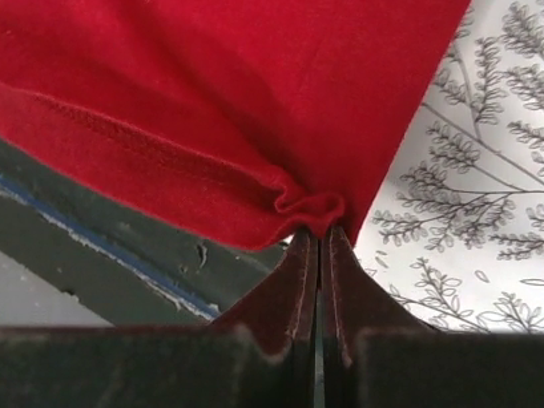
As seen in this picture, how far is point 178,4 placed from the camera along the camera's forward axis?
0.176 metres

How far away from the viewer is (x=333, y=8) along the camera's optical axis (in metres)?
0.152

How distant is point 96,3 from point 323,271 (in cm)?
13.7

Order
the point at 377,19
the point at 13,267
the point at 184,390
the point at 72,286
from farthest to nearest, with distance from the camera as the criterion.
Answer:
1. the point at 13,267
2. the point at 72,286
3. the point at 377,19
4. the point at 184,390

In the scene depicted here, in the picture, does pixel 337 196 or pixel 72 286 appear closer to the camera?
pixel 337 196

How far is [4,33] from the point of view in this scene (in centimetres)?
21.0

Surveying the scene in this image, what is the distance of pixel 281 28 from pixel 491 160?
7.8 cm

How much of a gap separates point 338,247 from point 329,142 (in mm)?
54

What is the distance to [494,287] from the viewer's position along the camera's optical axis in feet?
0.592

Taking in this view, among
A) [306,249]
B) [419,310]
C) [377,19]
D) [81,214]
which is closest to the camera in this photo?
[306,249]

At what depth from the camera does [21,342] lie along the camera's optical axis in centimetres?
3.6

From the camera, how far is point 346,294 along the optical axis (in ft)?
0.306

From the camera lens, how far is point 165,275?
27.2cm

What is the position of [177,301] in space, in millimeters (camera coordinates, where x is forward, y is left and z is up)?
(276, 47, -49)

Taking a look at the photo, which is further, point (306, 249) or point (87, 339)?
point (306, 249)

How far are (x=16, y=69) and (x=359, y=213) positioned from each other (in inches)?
5.54

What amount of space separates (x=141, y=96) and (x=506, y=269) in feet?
0.465

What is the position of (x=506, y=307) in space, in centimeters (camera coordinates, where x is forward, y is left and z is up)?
(18.2, -8.4, -3.7)

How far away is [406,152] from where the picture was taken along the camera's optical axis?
172mm

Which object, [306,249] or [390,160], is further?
[390,160]

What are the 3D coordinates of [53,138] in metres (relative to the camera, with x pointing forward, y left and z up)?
(0.208, 0.083, 0.025)

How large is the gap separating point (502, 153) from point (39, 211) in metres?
0.245

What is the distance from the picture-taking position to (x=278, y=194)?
0.558ft
